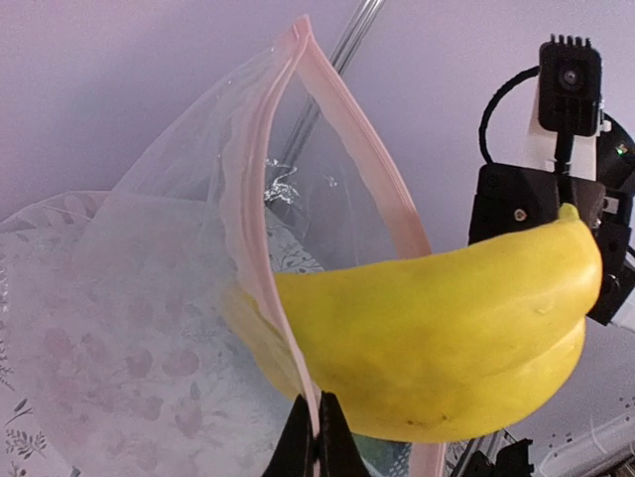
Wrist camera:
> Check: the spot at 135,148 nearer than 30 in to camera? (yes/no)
Yes.
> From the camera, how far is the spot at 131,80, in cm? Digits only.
42.1
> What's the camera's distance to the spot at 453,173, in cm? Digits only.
57.6
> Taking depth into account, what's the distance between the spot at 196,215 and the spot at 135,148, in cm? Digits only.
16.0
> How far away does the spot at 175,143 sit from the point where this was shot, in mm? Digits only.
522
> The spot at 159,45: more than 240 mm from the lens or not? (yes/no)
Yes.
